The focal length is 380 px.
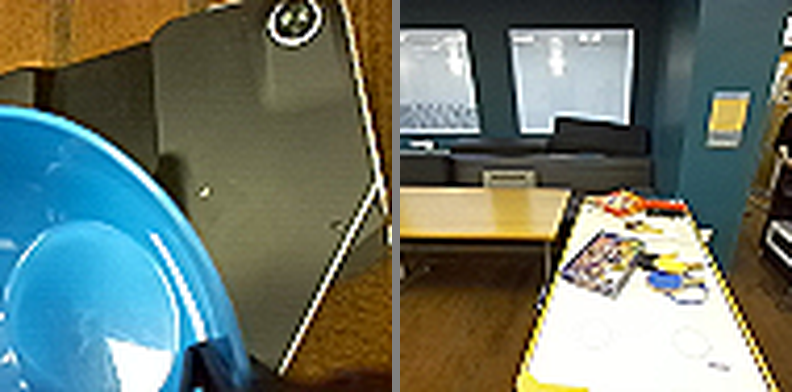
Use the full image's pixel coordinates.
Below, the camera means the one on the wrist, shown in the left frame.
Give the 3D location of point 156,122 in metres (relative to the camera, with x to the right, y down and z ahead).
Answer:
(-0.051, -0.094, 0.480)

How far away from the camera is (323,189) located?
15.56 inches

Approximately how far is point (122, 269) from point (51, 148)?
0.203 feet

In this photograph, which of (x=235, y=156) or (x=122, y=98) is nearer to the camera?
(x=235, y=156)

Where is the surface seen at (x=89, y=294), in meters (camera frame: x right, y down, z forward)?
(-0.050, 0.046, 0.173)

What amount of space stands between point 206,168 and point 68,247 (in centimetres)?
27.1

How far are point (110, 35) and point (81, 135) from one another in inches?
30.21

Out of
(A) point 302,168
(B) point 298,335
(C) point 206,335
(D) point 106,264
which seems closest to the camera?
(C) point 206,335

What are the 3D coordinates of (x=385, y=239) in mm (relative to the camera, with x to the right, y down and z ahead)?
(183, 43, 388)

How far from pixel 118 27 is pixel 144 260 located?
76.3 centimetres

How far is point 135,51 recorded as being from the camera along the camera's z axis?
1.733 ft

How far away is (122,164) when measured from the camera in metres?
0.131

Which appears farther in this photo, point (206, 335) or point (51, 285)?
point (51, 285)

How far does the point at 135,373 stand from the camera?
0.163m

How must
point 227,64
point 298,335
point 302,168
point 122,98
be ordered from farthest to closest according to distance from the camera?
1. point 122,98
2. point 227,64
3. point 302,168
4. point 298,335

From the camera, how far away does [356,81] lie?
40.8cm

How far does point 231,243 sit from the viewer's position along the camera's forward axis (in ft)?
1.341

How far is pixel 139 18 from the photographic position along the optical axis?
780 mm

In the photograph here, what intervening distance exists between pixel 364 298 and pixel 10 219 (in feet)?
2.007

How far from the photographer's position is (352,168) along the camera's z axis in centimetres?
39.2

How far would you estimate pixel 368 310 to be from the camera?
640mm

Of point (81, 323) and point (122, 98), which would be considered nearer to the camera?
point (81, 323)
